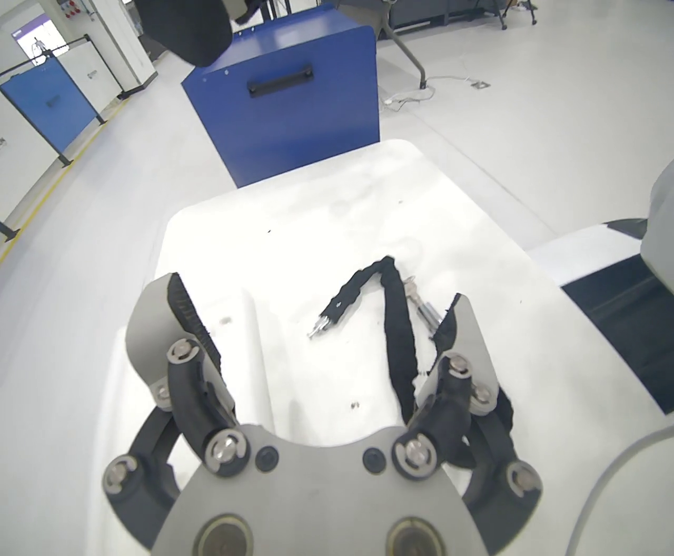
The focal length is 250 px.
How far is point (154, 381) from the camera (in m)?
0.086
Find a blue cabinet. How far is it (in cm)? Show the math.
Pixel: (290, 104)
Edges: (201, 122), (376, 64)
Size in the image = √((376 - 201)² + (122 - 64)²) = 184 px
True size ≈ 40.3 cm
Distance from the camera = focal length · true size / size in the image = 250 · 40.3 / 184 = 54.8 cm
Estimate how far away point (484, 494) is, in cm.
6.2
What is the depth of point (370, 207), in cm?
46.5
